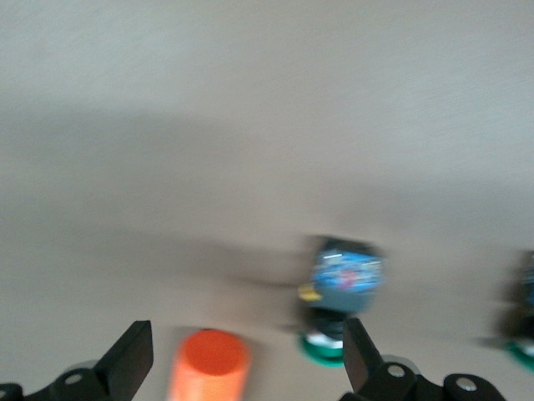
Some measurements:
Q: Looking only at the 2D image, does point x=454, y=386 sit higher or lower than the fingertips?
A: Lower.
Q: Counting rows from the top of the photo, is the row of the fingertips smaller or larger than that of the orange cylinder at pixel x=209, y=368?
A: Smaller.
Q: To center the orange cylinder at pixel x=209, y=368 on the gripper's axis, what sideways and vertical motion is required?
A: 29 mm left / 48 mm down.
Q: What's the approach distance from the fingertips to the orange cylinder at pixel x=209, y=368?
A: 40 mm.
